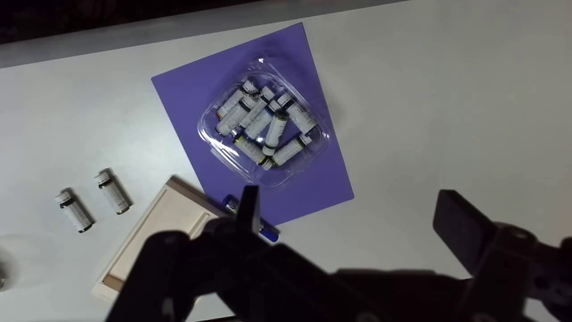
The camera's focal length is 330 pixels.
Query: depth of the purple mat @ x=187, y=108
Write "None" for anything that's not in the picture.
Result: 55.6 cm, roughly.
